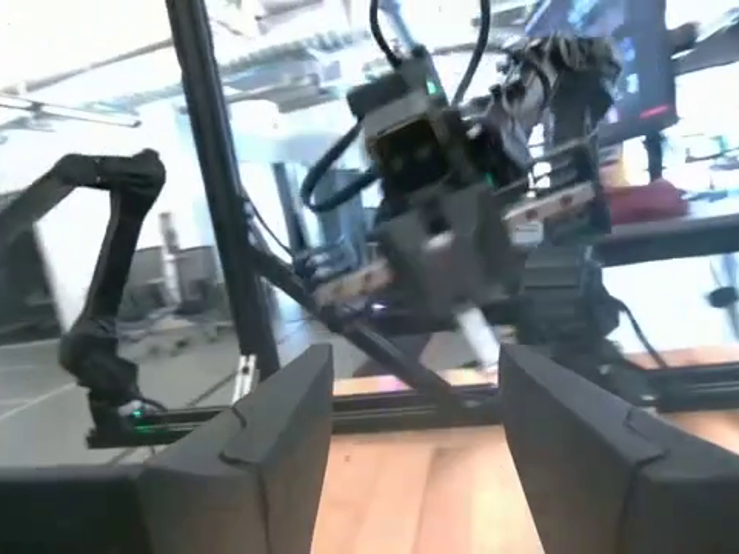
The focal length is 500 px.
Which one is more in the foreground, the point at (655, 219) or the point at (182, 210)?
The point at (655, 219).
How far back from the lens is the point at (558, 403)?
79 mm.
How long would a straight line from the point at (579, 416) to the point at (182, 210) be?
4835 mm.
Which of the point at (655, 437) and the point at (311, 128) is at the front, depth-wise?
The point at (655, 437).
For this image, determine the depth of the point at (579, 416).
73 mm.
